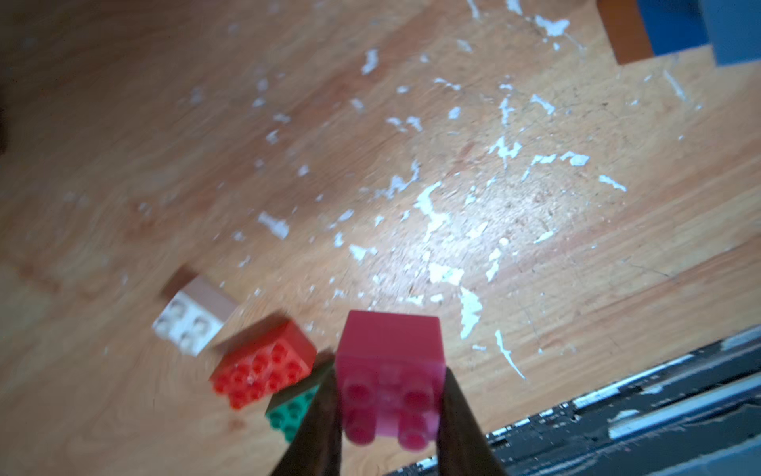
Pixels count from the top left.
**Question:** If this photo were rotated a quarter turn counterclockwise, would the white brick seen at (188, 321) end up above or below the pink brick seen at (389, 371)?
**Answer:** Below.

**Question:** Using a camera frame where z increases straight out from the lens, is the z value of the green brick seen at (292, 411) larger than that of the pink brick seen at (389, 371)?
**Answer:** Yes.

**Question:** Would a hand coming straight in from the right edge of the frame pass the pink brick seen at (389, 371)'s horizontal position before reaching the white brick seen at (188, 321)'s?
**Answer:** Yes.

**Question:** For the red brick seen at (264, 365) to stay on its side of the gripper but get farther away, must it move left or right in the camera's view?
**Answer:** Left.

